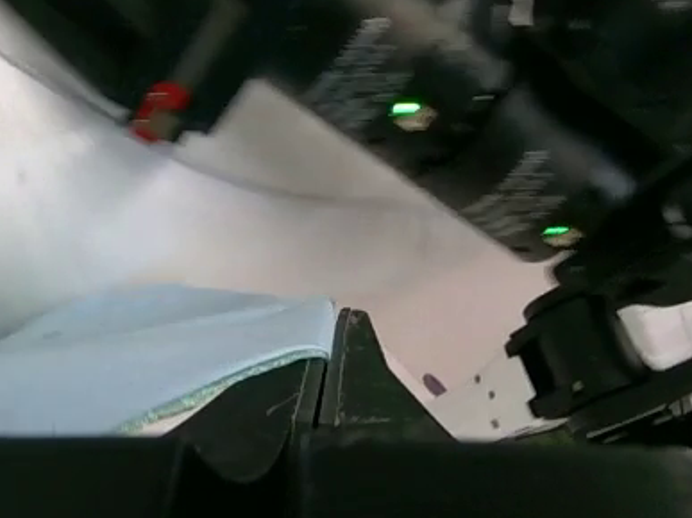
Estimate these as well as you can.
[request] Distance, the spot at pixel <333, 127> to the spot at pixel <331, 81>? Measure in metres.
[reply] 0.014
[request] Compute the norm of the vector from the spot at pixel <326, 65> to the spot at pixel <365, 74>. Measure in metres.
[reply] 0.010
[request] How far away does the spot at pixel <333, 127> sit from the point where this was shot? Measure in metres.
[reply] 0.187
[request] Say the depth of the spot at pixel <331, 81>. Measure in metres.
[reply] 0.177
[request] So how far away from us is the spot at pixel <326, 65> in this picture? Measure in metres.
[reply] 0.174
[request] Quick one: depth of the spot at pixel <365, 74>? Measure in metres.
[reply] 0.175
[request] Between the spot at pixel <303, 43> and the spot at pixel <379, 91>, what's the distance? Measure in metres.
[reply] 0.023
